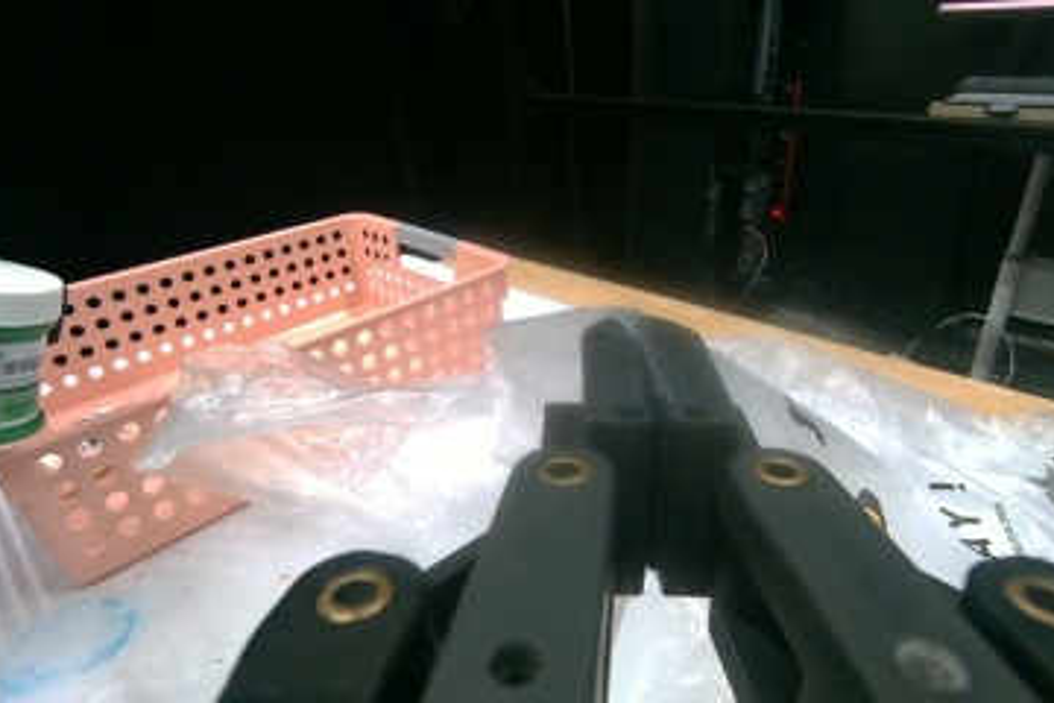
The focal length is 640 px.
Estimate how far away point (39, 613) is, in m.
0.283
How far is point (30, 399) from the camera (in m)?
0.217
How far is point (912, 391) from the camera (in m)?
0.398
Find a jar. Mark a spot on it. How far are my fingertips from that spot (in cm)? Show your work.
Where the fingertips would meet: pixel (635, 388), depth ≈ 11.2 cm
Jar: pixel (7, 364), depth ≈ 20.7 cm
Forward = object depth − fingertip depth = 20.7 − 11.2 = 9.5 cm
Right of the fingertips ≈ -19.8 cm
Down from the fingertips ≈ -0.2 cm
Total distance = √(forward² + right² + down²) = √(9.5² + (-19.8)² + (-0.2)²) = 22.0 cm
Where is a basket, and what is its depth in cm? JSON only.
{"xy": [259, 300], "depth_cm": 50.7}
